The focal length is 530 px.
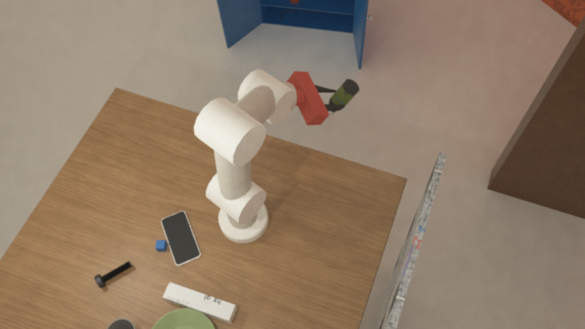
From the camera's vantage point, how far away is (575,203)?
231.9cm

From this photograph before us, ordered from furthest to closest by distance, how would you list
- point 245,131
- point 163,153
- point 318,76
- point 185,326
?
point 318,76 → point 163,153 → point 185,326 → point 245,131

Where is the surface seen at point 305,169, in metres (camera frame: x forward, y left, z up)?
(1.602, -0.040, -0.015)

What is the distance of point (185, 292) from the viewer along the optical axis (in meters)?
1.40

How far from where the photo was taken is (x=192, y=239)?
150.1cm

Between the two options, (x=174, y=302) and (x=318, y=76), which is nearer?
(x=174, y=302)

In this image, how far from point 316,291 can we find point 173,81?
5.926 feet

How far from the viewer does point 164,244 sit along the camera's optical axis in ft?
4.85

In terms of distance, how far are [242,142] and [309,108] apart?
0.41 meters

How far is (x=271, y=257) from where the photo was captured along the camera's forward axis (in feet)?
4.83

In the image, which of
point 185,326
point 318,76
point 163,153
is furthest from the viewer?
point 318,76

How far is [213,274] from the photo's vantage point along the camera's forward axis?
1.46 meters

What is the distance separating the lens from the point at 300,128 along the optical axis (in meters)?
2.70

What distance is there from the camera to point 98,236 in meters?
1.53

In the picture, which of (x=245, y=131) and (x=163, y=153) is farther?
(x=163, y=153)

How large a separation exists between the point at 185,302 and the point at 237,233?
0.23 metres

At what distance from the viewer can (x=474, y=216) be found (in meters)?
2.43

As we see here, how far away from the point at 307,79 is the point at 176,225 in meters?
0.56

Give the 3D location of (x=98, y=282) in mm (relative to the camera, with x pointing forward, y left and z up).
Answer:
(1423, 520, -317)

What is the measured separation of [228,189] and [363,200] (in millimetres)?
447

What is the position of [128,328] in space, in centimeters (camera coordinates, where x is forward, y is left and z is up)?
(137.8, 42.4, -42.4)

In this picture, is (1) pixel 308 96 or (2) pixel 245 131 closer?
(2) pixel 245 131

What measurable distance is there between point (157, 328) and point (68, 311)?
0.844ft
